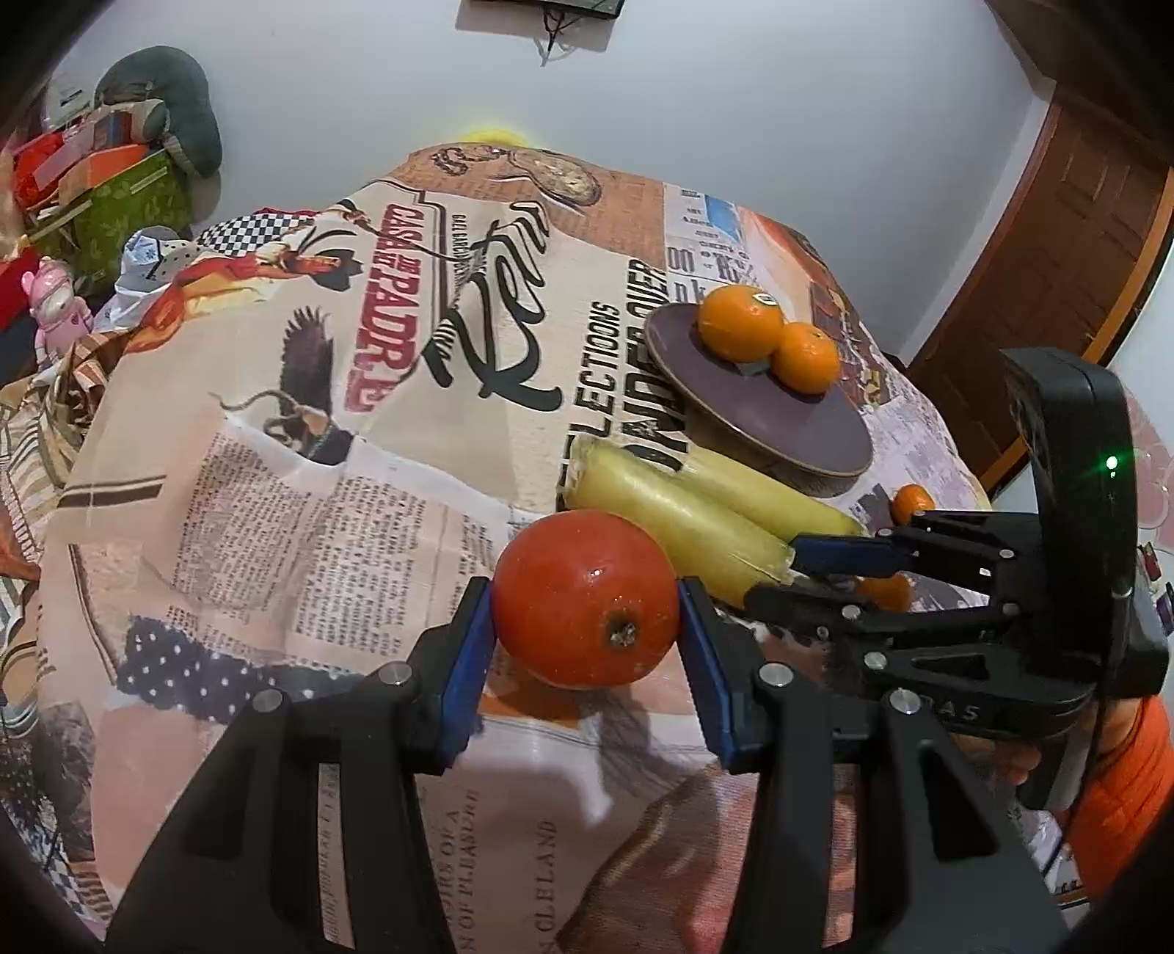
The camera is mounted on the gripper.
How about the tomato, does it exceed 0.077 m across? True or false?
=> False.
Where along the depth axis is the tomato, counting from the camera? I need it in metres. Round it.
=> 0.10 m.
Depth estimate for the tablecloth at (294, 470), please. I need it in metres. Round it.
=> 0.19 m.
